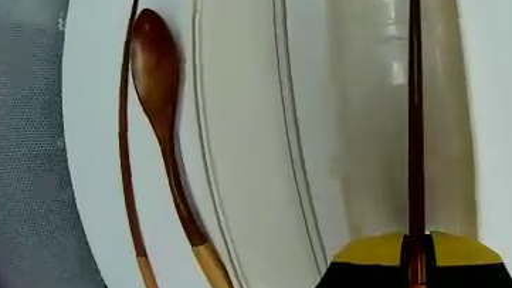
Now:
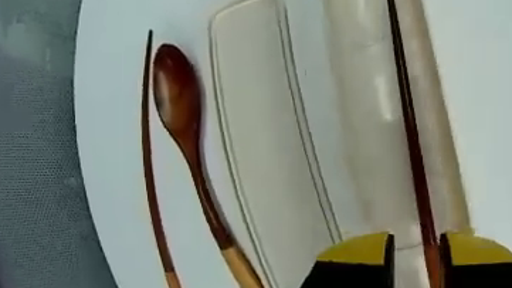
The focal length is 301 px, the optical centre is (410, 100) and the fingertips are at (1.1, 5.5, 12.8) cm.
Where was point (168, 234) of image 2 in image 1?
[141, 217]
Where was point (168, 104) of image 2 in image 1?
[143, 76]
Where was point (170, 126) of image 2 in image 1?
[145, 101]
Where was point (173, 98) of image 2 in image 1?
[150, 70]
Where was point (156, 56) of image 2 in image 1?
[136, 21]
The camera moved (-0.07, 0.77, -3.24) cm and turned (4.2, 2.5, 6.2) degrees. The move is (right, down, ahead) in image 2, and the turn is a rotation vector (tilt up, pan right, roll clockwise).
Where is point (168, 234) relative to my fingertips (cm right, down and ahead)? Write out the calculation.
In image 1: (141, 217)
Lens distortion: too large to triangulate
Depth ~ 14.2 cm
Right of the camera ~ -16.9 cm
Down from the camera ~ 9.4 cm
From the fingertips = (right, down, depth) - fingertips = (-16.9, 9.4, 14.2) - (1.1, 5.5, 12.8) = (-18.0, 3.9, 1.4) cm
Between the fingers? no
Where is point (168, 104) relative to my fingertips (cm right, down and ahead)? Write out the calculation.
In image 1: (143, 76)
Lens distortion: too large to triangulate
Depth ~ 13.9 cm
Right of the camera ~ -14.8 cm
Down from the camera ~ 0.2 cm
From the fingertips = (right, down, depth) - fingertips = (-14.8, 0.2, 13.9) - (1.1, 5.5, 12.8) = (-15.9, -5.3, 1.1) cm
Between the fingers? no
